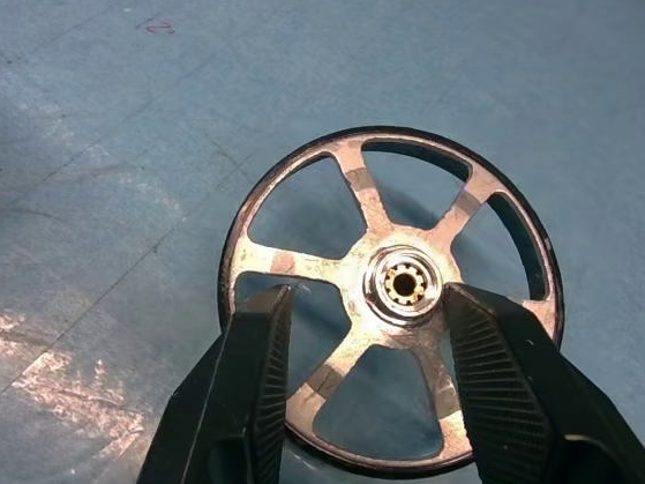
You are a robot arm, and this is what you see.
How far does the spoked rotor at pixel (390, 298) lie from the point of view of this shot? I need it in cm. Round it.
11

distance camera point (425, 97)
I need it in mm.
198

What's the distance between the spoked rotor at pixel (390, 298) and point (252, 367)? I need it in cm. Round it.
5

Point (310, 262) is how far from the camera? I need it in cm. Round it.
11

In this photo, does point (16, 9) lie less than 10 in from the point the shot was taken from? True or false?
True.

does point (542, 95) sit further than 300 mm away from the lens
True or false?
False.

